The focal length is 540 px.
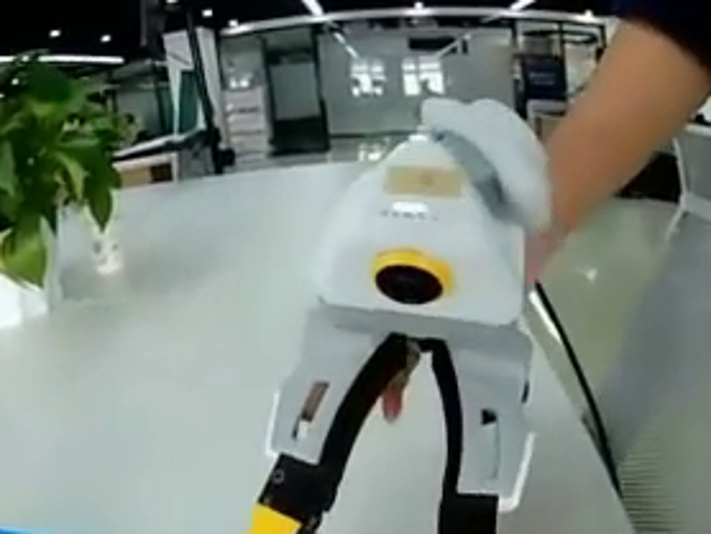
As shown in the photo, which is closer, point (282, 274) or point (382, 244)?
point (382, 244)

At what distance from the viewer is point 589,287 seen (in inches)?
115.74

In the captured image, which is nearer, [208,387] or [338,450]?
[338,450]

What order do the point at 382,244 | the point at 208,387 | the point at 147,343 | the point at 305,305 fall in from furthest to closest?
the point at 305,305
the point at 147,343
the point at 208,387
the point at 382,244

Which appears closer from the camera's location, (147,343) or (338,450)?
(338,450)

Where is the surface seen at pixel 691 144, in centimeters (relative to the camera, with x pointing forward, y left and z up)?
(190.8, -140.9, 57.0)

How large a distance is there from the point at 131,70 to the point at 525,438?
5978mm

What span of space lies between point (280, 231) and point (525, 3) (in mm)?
5927

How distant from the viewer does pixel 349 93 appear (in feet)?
19.225

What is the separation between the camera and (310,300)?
59.2 centimetres

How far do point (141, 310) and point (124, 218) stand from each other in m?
0.698

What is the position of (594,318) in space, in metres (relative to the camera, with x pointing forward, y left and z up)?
(2.559, -1.221, -0.209)

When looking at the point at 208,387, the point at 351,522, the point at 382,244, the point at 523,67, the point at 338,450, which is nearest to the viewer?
the point at 382,244

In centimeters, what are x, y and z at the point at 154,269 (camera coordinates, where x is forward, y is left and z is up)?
(76.7, 29.6, 0.2)

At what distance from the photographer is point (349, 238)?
173 mm

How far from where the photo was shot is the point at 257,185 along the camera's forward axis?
143.2 centimetres

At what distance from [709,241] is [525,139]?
0.201 m

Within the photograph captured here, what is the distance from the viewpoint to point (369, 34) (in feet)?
18.700

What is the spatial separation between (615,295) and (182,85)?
242.7cm

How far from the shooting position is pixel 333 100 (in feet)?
19.233

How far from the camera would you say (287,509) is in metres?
0.186

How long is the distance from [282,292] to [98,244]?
0.325 metres

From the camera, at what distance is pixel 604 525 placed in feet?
0.834
